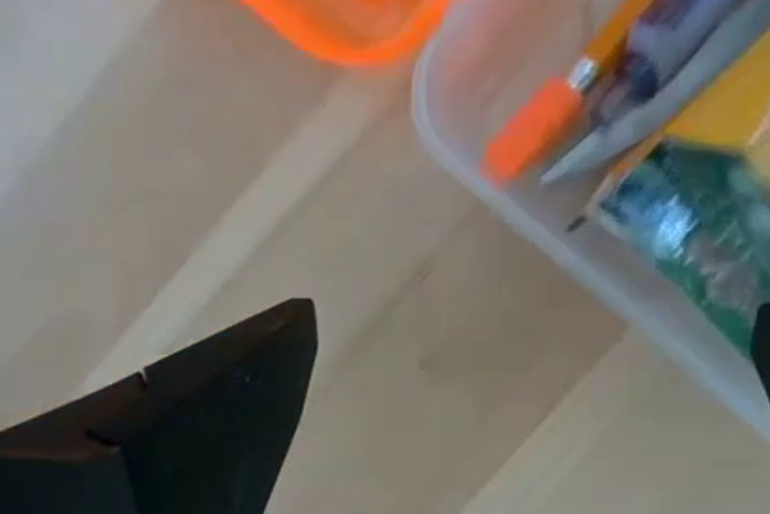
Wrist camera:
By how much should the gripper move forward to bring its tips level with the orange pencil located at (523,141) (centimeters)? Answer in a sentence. The orange pencil located at (523,141) lies ahead of the gripper tips, along the gripper axis, by 4 cm.
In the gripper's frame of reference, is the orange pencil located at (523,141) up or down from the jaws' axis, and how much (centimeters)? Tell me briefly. The gripper should go 3 cm up.
